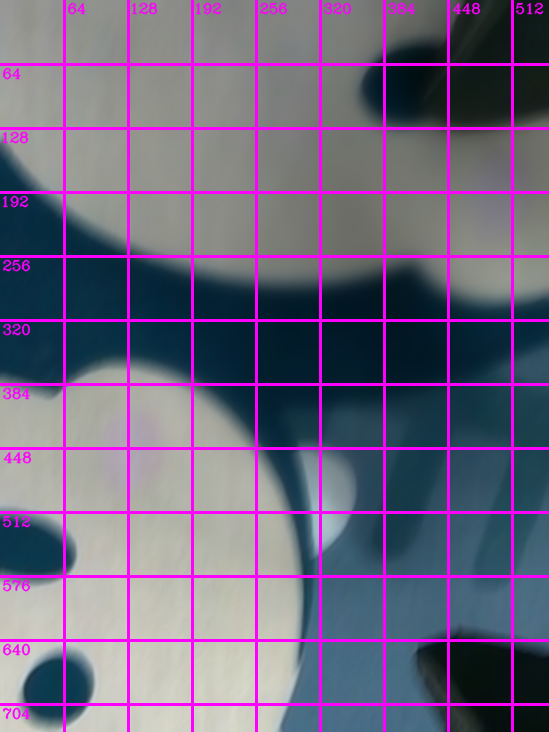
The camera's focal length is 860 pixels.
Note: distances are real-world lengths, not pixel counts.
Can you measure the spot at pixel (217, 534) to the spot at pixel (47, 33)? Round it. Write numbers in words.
nine centimetres
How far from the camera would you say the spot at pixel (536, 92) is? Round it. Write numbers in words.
thirteen centimetres
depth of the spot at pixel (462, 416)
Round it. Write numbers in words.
sixteen centimetres
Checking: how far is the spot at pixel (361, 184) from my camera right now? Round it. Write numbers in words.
fifteen centimetres
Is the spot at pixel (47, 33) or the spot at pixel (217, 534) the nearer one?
the spot at pixel (47, 33)
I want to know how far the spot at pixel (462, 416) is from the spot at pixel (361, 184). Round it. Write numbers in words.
five centimetres
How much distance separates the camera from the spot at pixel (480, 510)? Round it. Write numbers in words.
seventeen centimetres
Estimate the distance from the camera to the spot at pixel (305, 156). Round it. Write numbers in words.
fifteen centimetres
